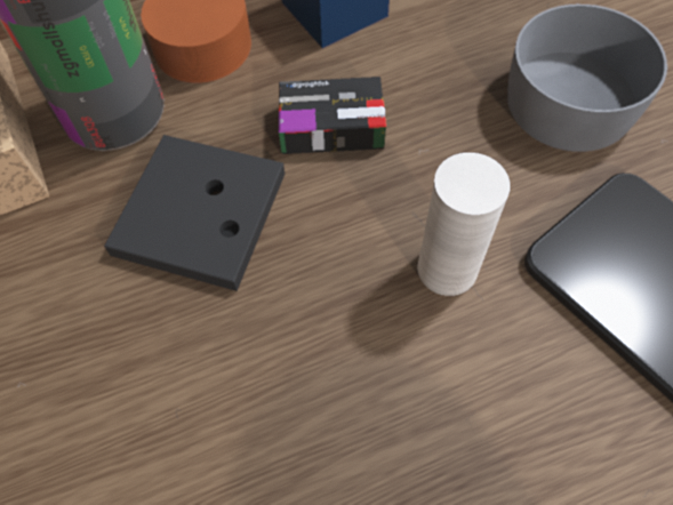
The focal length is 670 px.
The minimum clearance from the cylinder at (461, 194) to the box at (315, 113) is 57 mm.
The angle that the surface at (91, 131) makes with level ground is 90°.
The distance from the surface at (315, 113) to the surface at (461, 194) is 107 mm.
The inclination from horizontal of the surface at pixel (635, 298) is 0°.
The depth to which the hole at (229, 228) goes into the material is 6 mm.
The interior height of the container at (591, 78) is 29 mm.
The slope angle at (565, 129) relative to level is 85°.
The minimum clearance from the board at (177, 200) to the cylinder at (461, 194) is 73 mm.
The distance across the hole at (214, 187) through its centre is 9 mm.
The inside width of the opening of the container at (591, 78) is 66 mm.
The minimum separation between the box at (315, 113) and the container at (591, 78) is 63 mm.
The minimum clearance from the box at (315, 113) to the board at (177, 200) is 10 mm.
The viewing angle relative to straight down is 28°.
